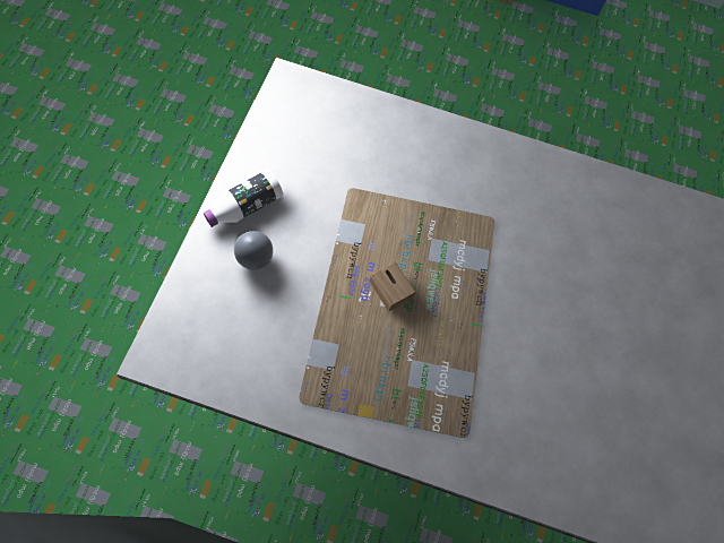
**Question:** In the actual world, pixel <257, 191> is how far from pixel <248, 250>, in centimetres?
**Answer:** 11.9

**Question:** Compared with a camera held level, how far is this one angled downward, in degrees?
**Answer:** 67

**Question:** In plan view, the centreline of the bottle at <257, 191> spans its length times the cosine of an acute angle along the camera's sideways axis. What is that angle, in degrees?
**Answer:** 36

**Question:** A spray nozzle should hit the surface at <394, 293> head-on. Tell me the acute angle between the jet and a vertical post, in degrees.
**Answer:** 0

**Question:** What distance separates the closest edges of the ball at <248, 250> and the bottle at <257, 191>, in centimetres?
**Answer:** 3.6

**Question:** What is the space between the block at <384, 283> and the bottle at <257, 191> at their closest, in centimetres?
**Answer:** 22.1

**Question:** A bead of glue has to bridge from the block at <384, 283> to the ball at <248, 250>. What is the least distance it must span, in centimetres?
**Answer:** 17.2

